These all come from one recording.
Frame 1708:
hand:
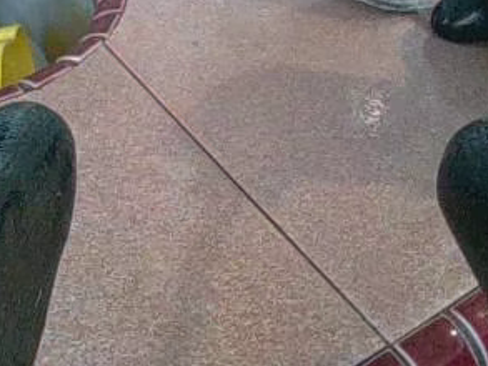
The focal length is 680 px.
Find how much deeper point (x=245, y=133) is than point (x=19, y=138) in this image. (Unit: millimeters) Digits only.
136

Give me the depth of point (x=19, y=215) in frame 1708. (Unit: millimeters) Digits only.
79

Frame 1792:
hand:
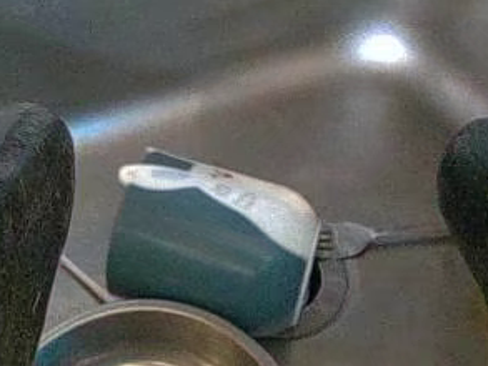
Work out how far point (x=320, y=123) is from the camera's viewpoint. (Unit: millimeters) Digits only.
464

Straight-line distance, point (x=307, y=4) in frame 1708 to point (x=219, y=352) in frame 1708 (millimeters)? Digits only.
173

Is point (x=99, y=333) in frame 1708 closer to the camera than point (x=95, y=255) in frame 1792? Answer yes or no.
Yes.

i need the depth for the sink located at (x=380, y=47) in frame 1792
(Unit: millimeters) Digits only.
486

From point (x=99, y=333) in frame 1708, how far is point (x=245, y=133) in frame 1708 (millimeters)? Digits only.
85

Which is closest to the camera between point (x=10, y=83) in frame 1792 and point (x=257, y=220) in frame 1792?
point (x=257, y=220) in frame 1792

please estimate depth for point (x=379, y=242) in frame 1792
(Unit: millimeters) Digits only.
407

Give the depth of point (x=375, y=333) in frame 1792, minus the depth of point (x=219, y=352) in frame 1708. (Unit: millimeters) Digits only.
200

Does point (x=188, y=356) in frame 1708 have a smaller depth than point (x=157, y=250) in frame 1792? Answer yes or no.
Yes.

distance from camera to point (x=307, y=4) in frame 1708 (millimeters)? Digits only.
290

